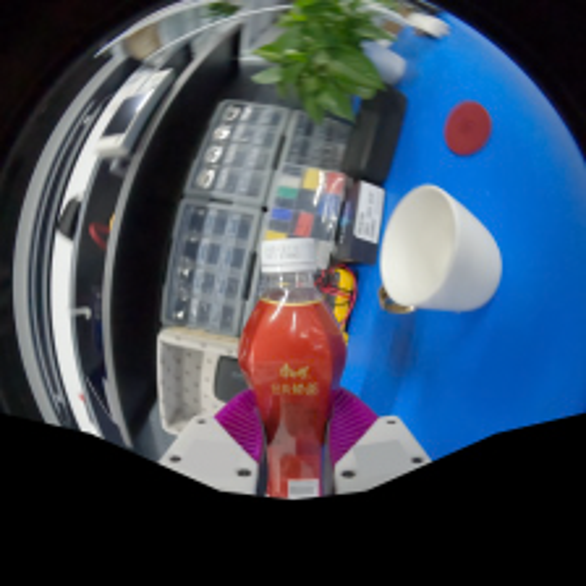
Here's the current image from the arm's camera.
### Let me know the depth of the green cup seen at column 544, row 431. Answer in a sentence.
I'd need a view that shows the green cup, and this one doesn't.

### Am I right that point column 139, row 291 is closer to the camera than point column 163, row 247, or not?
yes

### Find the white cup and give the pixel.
column 438, row 247

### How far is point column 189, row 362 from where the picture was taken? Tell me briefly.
Roughly 452 millimeters from the viewpoint.

